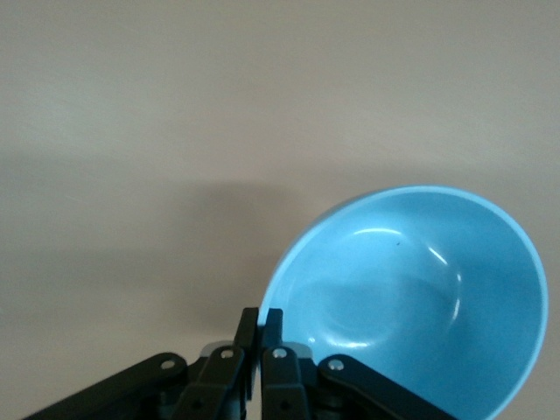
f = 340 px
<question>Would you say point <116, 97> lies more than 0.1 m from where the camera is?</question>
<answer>yes</answer>
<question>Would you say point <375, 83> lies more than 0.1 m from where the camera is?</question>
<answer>yes</answer>
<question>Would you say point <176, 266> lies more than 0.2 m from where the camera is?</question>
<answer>yes</answer>
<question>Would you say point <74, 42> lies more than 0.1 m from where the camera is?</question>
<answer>yes</answer>
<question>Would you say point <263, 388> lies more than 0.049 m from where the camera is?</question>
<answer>yes</answer>
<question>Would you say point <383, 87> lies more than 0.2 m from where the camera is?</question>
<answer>yes</answer>
